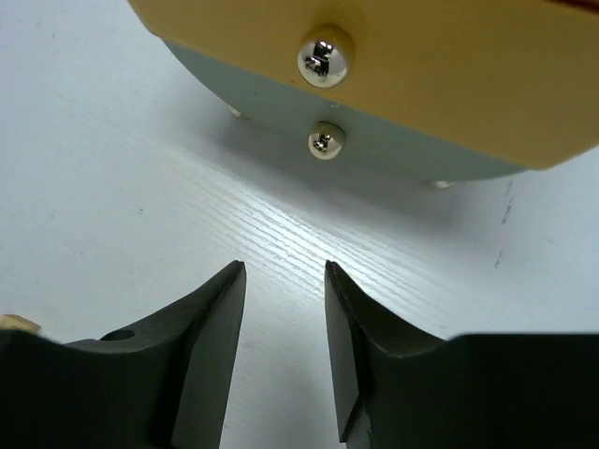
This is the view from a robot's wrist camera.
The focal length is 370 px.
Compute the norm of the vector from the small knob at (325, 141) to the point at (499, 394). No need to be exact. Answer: About 19 centimeters.
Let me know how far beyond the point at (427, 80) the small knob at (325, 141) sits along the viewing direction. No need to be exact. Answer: About 7 centimeters.
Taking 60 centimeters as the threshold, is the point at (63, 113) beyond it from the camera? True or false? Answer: False.
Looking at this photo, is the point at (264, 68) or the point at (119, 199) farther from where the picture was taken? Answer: The point at (119, 199).
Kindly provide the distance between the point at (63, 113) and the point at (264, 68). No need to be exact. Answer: About 21 centimeters.
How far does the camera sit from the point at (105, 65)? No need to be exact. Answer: About 31 centimeters.
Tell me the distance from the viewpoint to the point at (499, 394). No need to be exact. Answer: About 3 centimeters.
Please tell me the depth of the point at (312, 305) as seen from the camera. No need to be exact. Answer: About 25 centimeters.
